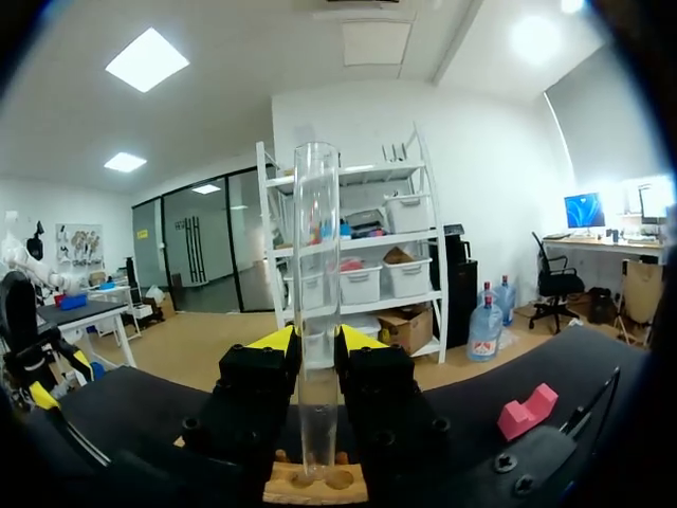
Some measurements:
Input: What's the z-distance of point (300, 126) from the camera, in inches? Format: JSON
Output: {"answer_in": 73.1}
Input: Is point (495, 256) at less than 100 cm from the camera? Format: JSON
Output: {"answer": false}
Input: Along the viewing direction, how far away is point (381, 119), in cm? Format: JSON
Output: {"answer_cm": 177.0}
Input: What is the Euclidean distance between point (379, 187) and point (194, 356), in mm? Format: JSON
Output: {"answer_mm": 2477}
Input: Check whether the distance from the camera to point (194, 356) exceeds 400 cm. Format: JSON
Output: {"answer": false}
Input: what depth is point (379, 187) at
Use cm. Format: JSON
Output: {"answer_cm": 183.3}
